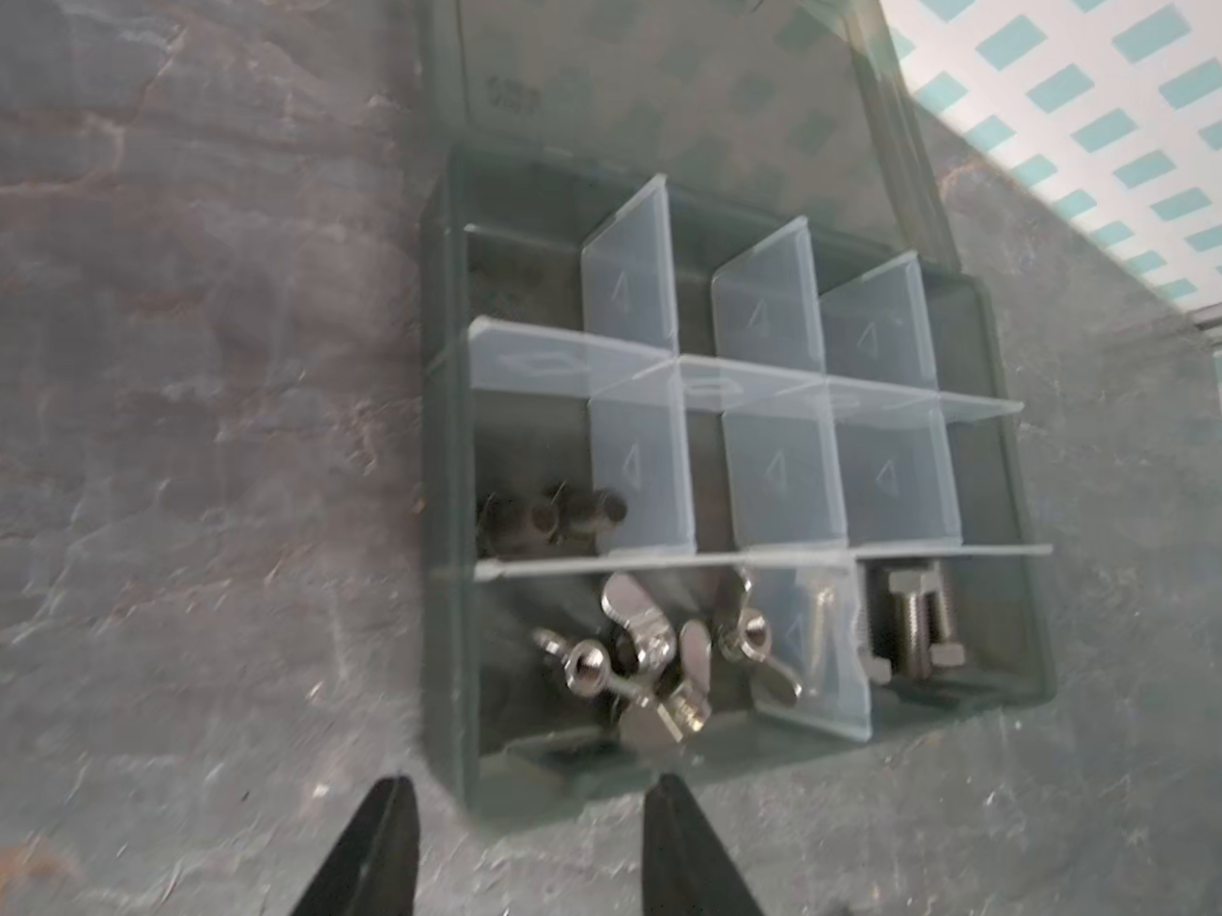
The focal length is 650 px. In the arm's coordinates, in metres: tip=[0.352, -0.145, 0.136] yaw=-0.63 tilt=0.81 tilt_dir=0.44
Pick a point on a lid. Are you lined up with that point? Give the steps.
Lid: pixel (643, 33)
Where the gripper would land, going straight down: (332, 707)
Gap right in the picture ≈ 0.132 m
Gap up in the picture ≈ 0.288 m
Picture right, in the arm's axes = (cos(yaw), sin(yaw)) = (cos(-0.63), sin(-0.63)) = (0.808, -0.589)
Picture up, in the arm's axes = (-sin(yaw), cos(yaw)) = (0.589, 0.808)
Move = gap right × picture right + gap up × picture up = 0.132 × (0.808, -0.589) + 0.288 × (0.589, 0.808) = (0.276, 0.155) m
Goal = tip + move = (0.352, -0.145) + (0.276, 0.155) = (0.628, 0.010) m
Length of the move = √(0.276² + 0.155²) = 0.317 m
Lined up (within 0.02 m)? 0.317 ≥ 0.02, so no
